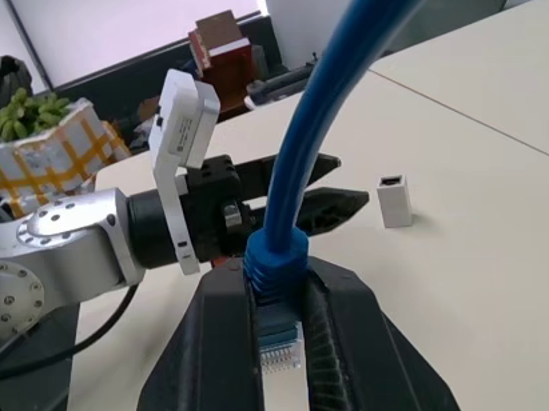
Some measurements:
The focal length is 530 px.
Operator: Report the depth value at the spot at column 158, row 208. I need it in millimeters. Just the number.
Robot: 305
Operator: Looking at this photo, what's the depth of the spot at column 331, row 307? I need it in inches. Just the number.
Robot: 3.0
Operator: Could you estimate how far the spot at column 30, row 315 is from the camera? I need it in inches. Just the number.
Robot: 11.3
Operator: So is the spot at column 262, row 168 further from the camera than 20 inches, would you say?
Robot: no
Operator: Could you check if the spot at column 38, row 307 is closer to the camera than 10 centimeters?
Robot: no
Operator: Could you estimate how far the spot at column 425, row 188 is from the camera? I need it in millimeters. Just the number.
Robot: 425
